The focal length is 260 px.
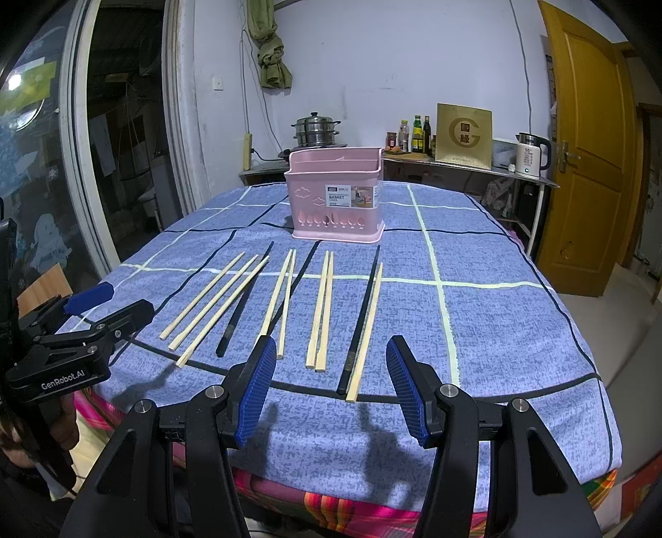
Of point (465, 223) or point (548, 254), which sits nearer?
point (465, 223)

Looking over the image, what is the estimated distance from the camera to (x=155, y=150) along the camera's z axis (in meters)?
2.120

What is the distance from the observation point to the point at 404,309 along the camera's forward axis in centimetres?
24.9

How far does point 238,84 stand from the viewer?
1.172 metres

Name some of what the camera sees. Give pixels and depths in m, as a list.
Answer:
- steamer pot (317,132): 1.329 m
- pink utensil basket (335,194): 0.363 m
- white kettle (531,154): 0.865 m
- blue checked tablecloth (495,330): 0.208 m
- gold box (462,136): 0.979 m

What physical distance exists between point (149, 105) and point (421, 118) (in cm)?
286.5

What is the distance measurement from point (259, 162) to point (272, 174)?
0.529ft

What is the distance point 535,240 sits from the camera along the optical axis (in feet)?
3.681

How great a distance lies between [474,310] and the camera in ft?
0.776

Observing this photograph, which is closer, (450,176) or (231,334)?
(231,334)

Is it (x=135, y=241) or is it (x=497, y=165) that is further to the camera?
(x=135, y=241)

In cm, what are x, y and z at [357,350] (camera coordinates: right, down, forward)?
(2.4, 6.2, 21.2)

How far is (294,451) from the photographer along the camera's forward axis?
12.1 centimetres

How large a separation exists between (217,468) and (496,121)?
1906 mm

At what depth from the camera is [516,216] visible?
4.308ft

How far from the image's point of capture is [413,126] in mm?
1367

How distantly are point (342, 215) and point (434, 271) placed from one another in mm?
161

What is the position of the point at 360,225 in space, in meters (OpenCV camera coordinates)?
(0.048, -0.079, 0.379)
